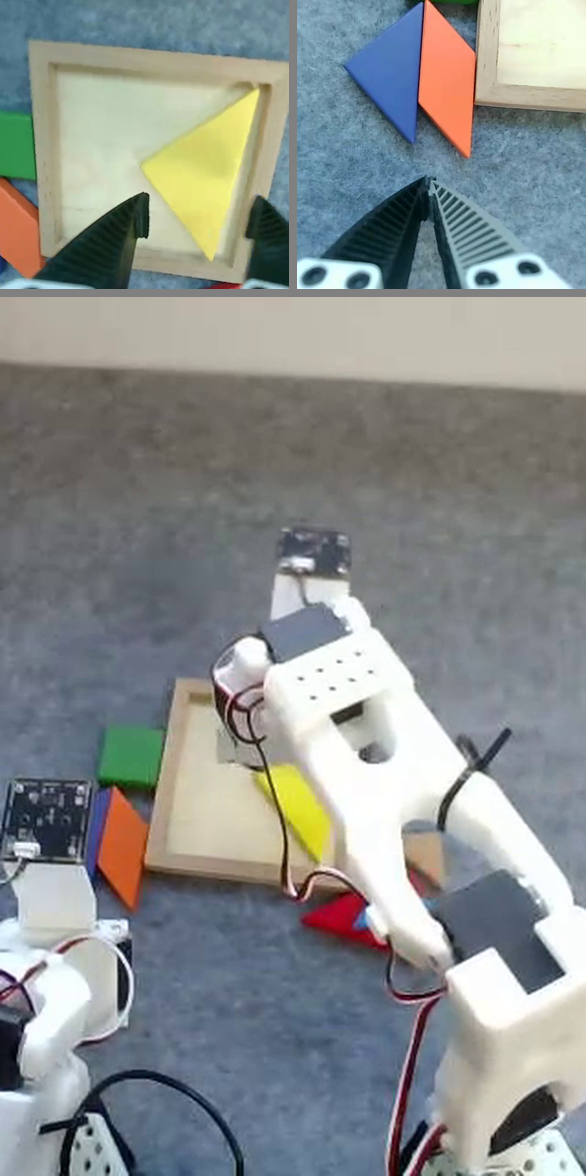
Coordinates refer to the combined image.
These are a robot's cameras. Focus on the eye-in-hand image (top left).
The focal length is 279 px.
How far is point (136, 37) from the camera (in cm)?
13.2
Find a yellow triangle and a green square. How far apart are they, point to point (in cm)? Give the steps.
Yellow triangle: at (212, 167), depth ≈ 14.0 cm
Green square: at (0, 144), depth ≈ 14.3 cm
Offset across the image ≈ 10.8 cm
Depth offset = 14.3 - 14.0 = 0.3 cm
Straight-line distance = √(offset across the image² + depth offset²) = √(10.8² + 0.3²) = 10.8 cm
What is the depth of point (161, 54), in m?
0.127
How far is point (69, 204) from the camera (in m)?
0.157
